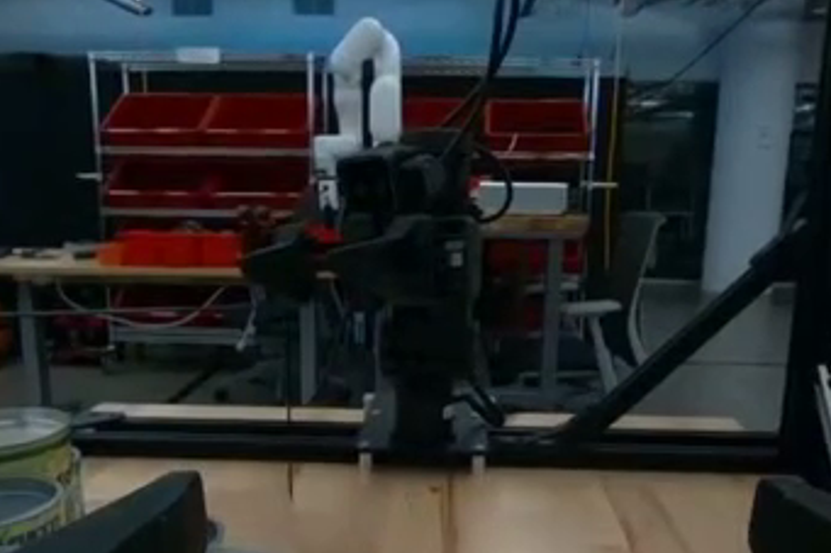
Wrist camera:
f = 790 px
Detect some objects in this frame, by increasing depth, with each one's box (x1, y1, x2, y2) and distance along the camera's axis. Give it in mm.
- gray office chair: [563, 212, 665, 392]; 3025 mm
- red storage bin: [117, 229, 200, 268]; 3056 mm
- red storage bin: [100, 93, 217, 146]; 3459 mm
- red storage bin: [202, 95, 312, 149]; 3503 mm
- red storage bin: [102, 158, 212, 210]; 3508 mm
- red storage bin: [205, 158, 309, 212]; 3522 mm
- red storage bin: [485, 100, 590, 153]; 3666 mm

